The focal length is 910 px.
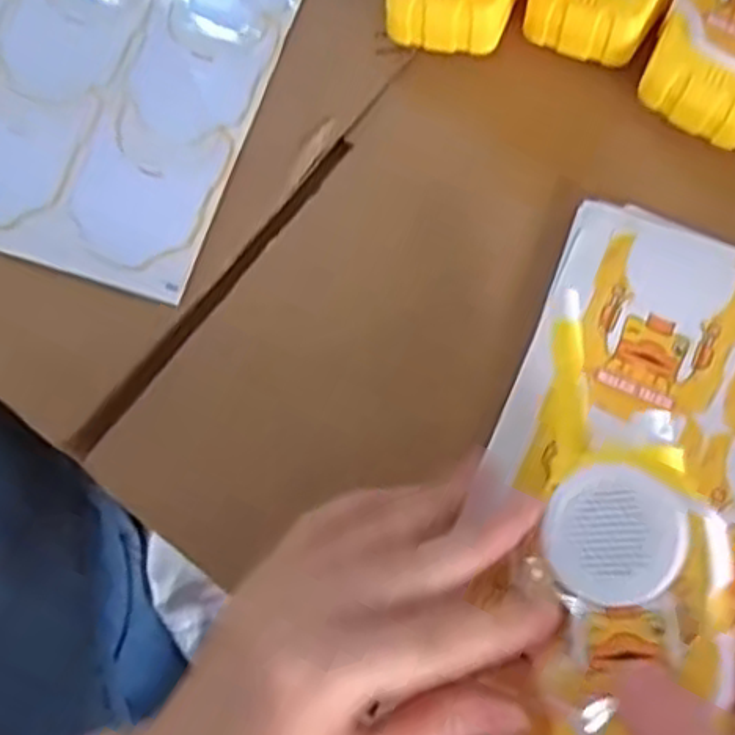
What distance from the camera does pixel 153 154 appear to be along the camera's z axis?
384mm

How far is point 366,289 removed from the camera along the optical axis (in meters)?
0.375

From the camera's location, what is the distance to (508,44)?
390mm

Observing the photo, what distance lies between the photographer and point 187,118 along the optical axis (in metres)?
0.389

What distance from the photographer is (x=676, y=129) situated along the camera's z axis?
1.234ft

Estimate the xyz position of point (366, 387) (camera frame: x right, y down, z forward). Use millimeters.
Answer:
(0, 7, 364)

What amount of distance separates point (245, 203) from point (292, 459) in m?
0.111

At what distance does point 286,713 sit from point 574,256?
0.668 feet

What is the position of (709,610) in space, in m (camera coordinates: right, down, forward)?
(0.103, 0.073, 0.277)

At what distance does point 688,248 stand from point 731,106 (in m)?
0.058

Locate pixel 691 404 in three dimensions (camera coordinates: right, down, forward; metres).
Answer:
(0.123, 0.014, 0.345)

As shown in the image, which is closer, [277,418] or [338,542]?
[338,542]

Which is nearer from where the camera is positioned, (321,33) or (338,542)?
(338,542)

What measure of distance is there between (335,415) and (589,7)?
0.194m

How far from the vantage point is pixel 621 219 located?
0.362 metres

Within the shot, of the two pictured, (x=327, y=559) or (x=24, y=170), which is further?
(x=24, y=170)

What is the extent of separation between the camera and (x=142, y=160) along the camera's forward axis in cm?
38.2

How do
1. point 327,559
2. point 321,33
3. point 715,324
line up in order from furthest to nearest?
point 321,33, point 715,324, point 327,559

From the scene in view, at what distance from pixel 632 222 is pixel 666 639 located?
0.540ft

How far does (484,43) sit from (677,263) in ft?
0.400

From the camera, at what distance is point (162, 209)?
0.378m

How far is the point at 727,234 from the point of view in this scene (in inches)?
14.56

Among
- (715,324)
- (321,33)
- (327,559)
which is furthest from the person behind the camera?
(321,33)
